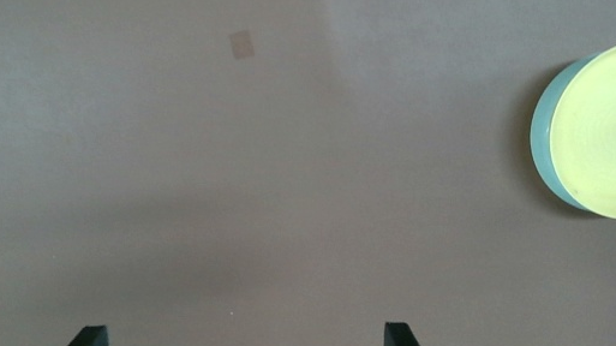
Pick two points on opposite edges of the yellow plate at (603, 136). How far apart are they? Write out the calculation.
True span ≈ 17.3 cm
Edge pixels: (603, 53), (603, 215)
Span in pixels = 215 − 53 = 162 px
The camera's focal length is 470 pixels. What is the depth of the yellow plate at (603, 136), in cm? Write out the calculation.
Depth = focal length × true span ÷ span in pixels = 470 × 17.3 ÷ 162 = 50.2 cm
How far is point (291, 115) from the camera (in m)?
0.532
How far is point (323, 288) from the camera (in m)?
0.551
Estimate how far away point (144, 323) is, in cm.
56.7
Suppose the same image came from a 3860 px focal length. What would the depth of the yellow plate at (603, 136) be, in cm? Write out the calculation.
Depth = focal length × true span ÷ span in pixels = 3860 × 17.3 ÷ 162 = 412.2 cm
